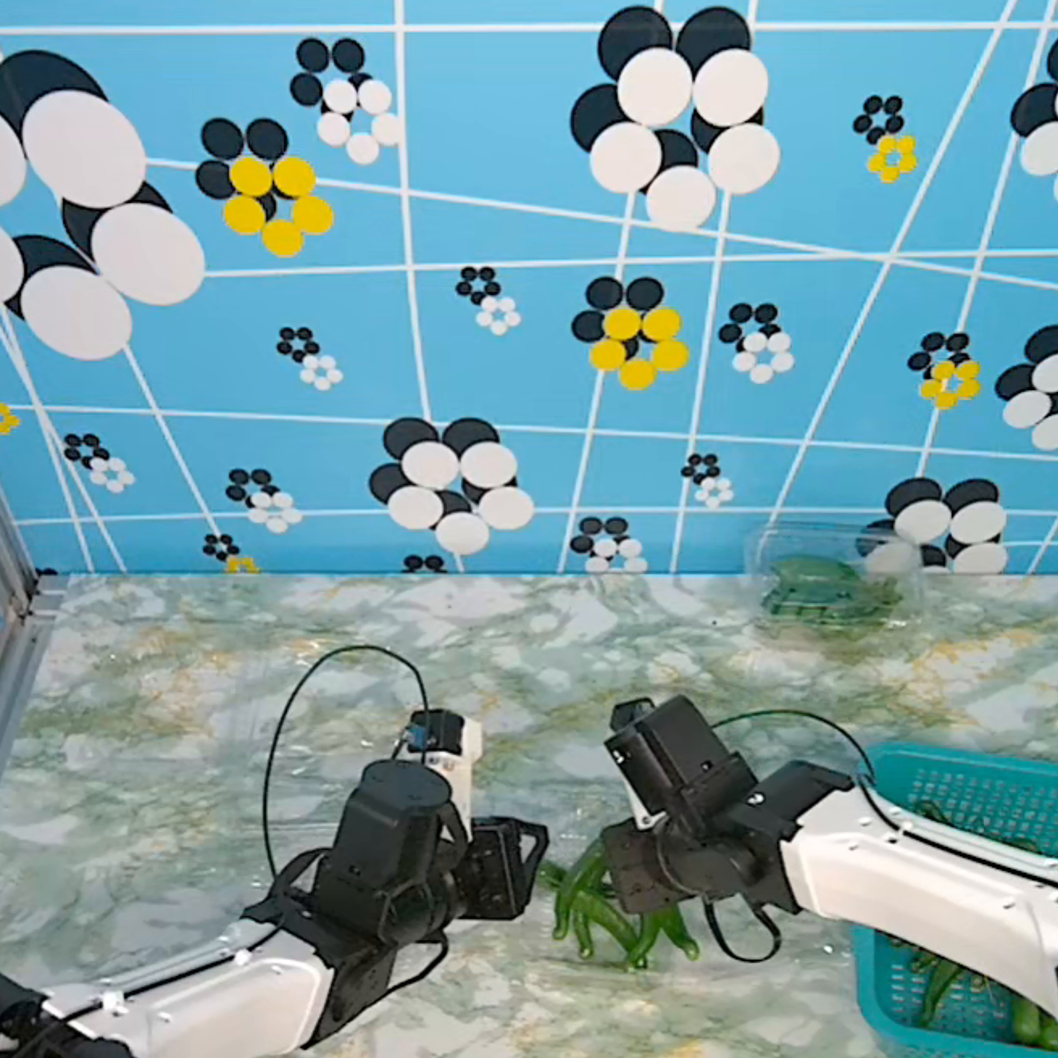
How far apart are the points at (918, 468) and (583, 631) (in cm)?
36.4
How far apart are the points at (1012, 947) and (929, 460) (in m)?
0.719
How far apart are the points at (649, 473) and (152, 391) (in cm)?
47.8
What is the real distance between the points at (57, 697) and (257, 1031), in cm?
63.6
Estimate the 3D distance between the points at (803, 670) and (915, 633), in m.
0.113
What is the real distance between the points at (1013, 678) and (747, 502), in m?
0.311
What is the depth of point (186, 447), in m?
1.149
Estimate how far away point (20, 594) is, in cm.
124.3
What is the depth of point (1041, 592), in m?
1.223
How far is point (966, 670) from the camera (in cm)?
115.5
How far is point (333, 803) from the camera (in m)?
1.058
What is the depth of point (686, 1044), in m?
0.921
